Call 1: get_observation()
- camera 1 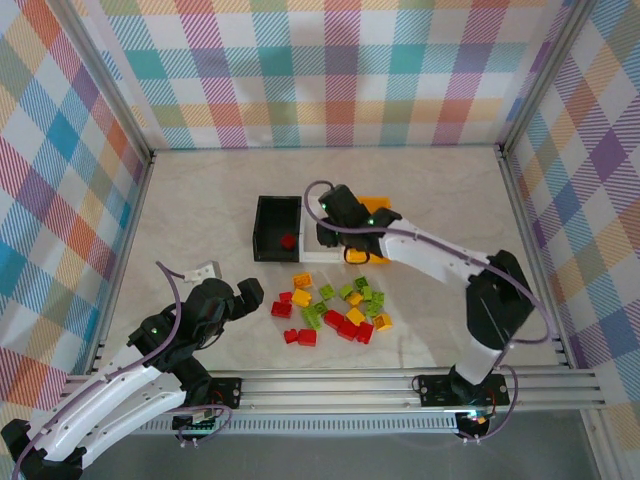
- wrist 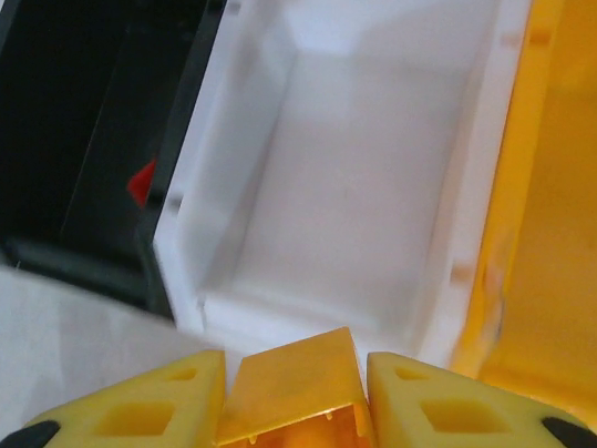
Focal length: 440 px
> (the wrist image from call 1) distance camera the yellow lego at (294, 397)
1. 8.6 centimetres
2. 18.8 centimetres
1
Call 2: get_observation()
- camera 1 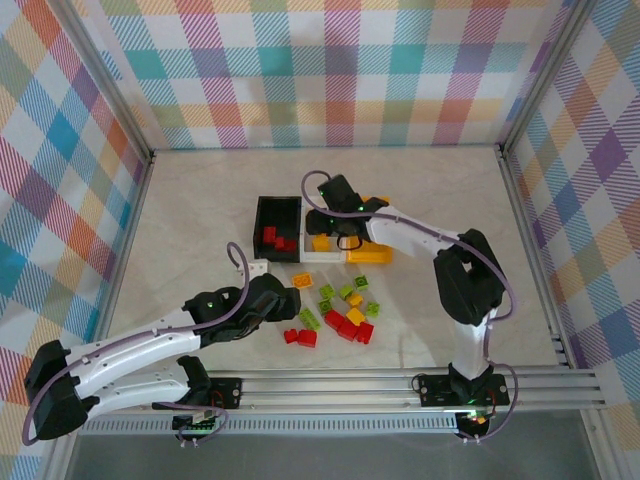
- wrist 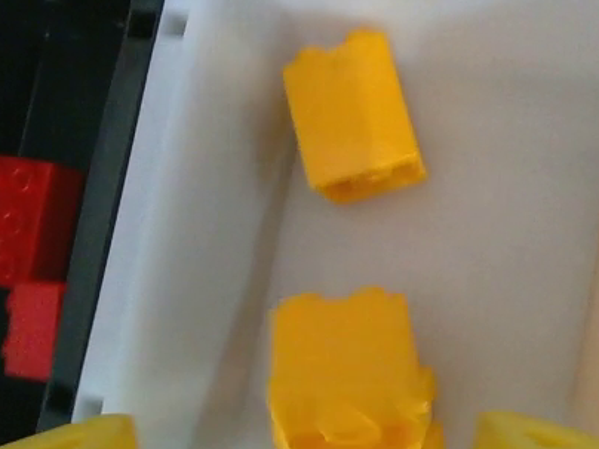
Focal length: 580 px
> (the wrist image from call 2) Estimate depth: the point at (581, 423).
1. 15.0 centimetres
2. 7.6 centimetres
1
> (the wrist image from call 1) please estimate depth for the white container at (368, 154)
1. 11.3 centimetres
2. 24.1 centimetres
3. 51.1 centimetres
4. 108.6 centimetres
2
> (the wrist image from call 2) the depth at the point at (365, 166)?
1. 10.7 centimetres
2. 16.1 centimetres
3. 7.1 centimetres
2
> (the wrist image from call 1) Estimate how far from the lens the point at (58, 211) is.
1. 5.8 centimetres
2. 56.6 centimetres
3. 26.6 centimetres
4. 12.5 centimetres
3
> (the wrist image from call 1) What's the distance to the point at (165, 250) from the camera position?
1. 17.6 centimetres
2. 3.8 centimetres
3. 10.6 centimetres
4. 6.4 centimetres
1
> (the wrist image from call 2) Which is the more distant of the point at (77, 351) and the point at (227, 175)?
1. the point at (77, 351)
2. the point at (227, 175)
2
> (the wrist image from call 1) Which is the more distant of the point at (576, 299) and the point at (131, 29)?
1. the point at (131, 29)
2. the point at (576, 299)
1
